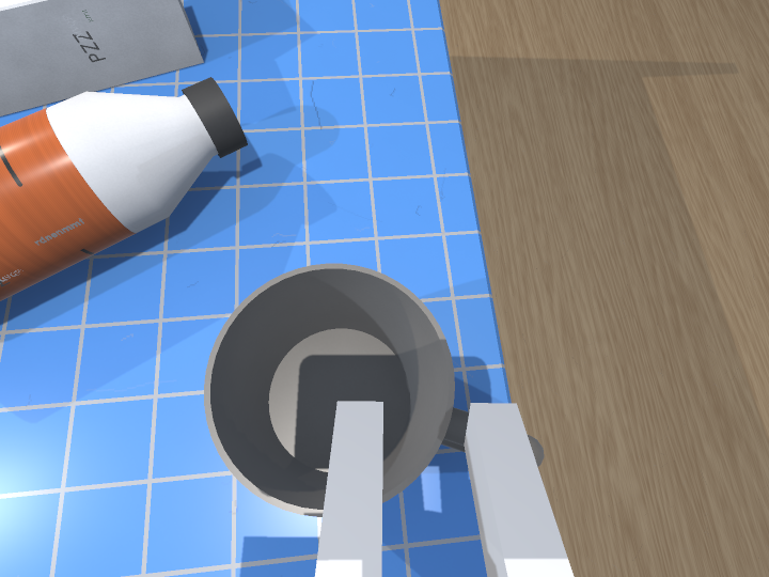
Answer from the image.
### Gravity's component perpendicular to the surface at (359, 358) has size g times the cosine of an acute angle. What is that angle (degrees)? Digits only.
0

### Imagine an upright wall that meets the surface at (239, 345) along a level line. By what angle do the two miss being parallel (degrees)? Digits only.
5

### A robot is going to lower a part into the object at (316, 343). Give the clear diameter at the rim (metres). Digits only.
0.07

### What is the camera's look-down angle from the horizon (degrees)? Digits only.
71

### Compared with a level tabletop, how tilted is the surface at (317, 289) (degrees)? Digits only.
85

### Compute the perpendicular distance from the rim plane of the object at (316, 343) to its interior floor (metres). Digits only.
0.05

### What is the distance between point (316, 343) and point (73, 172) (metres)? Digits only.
0.11

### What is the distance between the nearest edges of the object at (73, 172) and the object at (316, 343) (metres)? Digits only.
0.07

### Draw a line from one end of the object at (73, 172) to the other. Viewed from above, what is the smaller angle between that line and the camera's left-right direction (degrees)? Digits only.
33

